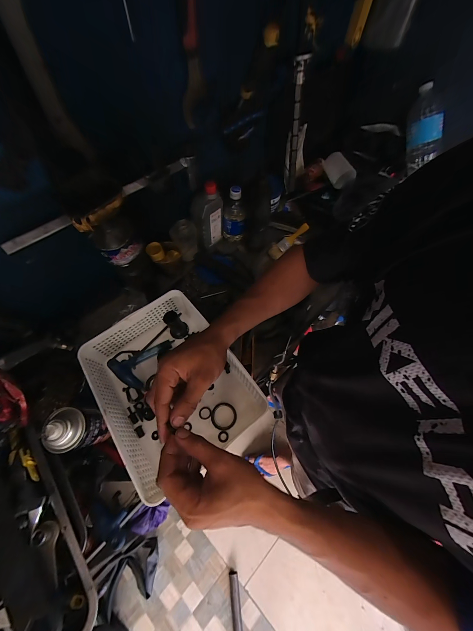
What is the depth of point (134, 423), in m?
0.446
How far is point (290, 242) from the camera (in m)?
0.712
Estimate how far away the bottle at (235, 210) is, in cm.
68.2
